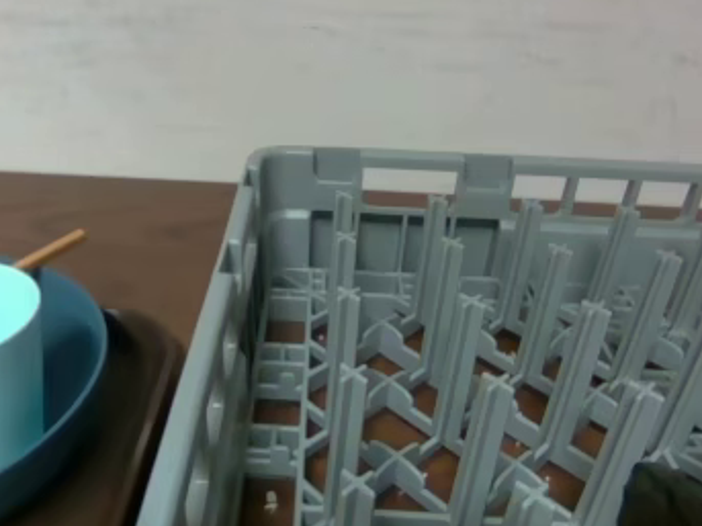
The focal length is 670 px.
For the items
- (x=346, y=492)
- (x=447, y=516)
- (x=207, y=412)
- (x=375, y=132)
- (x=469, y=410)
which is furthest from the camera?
(x=375, y=132)

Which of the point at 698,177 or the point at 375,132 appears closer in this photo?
the point at 698,177

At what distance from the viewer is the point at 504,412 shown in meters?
0.252

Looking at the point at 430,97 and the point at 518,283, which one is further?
the point at 430,97

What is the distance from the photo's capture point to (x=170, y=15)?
0.540 m

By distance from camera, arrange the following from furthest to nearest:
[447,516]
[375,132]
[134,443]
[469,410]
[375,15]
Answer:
[375,132] > [375,15] > [469,410] > [134,443] > [447,516]

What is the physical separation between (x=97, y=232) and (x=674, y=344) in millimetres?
407

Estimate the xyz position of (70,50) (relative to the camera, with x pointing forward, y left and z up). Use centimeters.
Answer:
(55.1, 24.1, 18.3)

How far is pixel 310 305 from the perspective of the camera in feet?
1.349

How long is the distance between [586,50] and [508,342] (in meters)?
0.275

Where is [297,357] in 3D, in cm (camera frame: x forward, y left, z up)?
(37.1, 3.1, -5.3)

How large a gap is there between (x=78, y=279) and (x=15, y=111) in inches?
8.96

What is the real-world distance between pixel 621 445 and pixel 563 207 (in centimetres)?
20.7

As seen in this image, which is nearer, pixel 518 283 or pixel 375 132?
pixel 518 283

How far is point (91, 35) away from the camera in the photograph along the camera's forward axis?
546 mm

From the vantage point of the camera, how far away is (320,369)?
1.192 ft

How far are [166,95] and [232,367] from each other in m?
0.374

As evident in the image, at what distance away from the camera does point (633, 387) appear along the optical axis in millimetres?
252

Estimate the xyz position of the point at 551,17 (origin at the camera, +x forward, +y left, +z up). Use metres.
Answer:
(0.549, -0.157, 0.194)

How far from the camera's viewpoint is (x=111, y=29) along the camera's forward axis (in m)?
0.544

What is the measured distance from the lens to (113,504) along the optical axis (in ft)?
0.941

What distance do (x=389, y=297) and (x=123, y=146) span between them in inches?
12.44

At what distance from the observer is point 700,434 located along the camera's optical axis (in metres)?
0.334
